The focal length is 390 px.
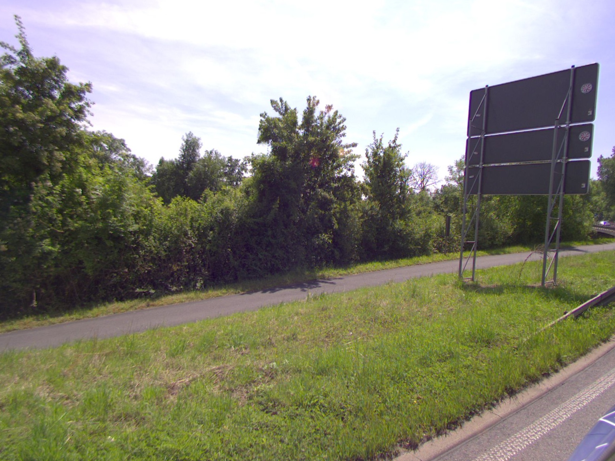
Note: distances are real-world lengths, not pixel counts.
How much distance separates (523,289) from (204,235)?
909 cm

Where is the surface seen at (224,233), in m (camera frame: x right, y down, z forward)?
(-2.74, 0.10, 12.79)

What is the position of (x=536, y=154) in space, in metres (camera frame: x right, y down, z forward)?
(5.65, -1.80, 9.80)

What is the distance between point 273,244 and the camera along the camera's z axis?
13.6 metres

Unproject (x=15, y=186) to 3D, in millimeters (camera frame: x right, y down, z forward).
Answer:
(-8476, -1240, 11155)

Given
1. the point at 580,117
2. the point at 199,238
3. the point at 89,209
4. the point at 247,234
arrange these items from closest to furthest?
1. the point at 580,117
2. the point at 89,209
3. the point at 199,238
4. the point at 247,234

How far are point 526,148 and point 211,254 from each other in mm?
10216

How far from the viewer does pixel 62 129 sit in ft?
34.7

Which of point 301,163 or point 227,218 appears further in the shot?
point 301,163

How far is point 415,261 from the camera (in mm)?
16163

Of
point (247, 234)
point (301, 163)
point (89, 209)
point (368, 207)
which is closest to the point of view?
point (89, 209)

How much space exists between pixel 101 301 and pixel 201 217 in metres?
4.06

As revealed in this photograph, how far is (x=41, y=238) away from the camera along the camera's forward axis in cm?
1012

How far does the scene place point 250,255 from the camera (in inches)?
510

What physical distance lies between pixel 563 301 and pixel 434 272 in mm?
6676

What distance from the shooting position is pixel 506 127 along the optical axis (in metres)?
10.4

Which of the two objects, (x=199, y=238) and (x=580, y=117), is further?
(x=199, y=238)

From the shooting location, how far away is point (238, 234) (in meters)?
13.3

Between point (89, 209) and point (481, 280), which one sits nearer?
point (481, 280)

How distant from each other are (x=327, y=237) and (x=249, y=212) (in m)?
3.10

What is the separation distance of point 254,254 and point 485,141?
779 cm

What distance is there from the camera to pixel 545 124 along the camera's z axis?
9.59 m

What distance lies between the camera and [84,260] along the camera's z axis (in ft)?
34.7
